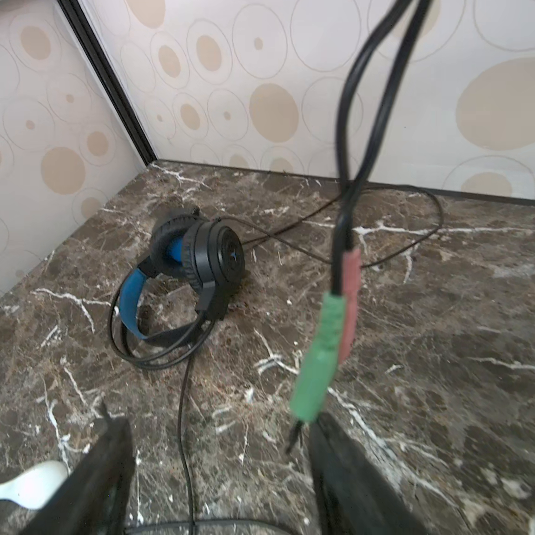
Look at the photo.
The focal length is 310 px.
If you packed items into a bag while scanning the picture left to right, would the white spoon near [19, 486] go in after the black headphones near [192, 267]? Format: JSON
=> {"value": "no"}
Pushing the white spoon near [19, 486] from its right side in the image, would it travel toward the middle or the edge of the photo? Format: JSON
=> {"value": "the edge"}
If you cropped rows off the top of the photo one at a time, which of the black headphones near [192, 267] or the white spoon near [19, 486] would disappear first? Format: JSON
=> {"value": "the black headphones"}
